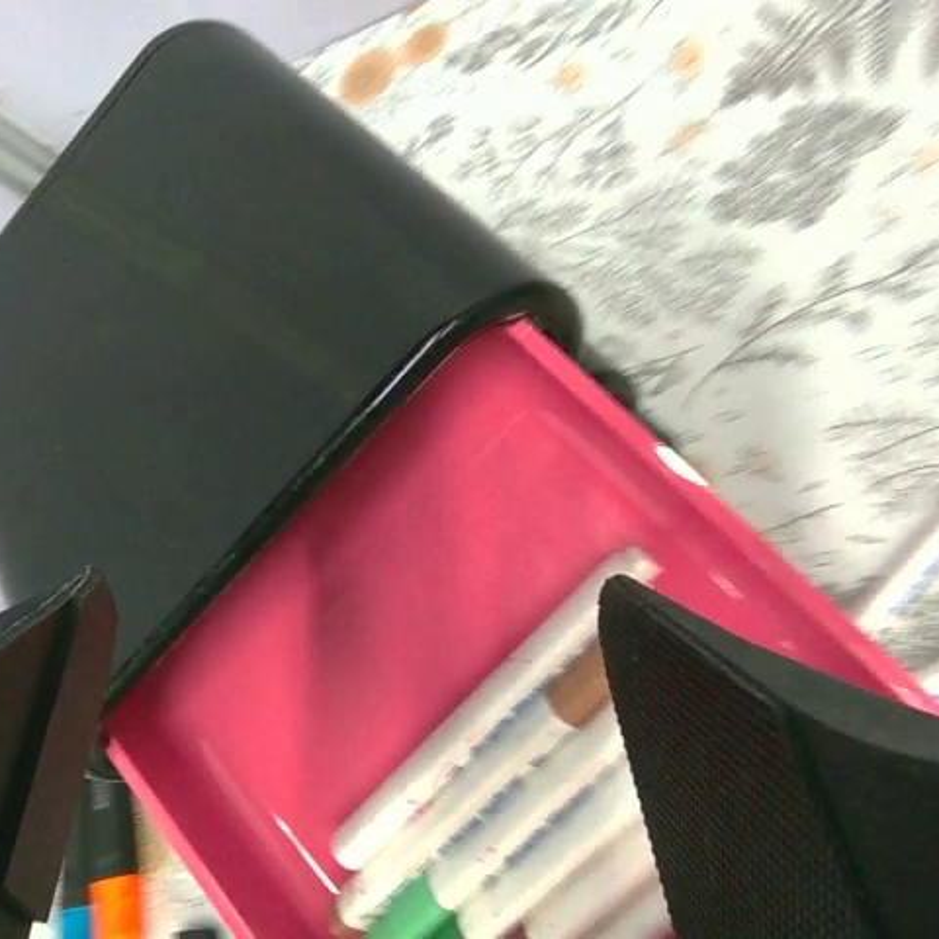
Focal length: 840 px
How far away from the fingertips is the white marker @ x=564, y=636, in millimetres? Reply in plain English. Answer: The distance from the fingertips to the white marker @ x=564, y=636 is 95 mm.
